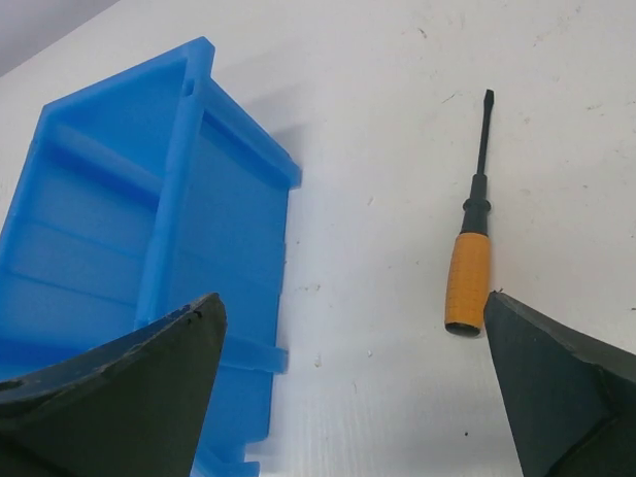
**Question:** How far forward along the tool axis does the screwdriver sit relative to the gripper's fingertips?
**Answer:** 2.7 inches

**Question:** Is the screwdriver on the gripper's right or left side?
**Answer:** right

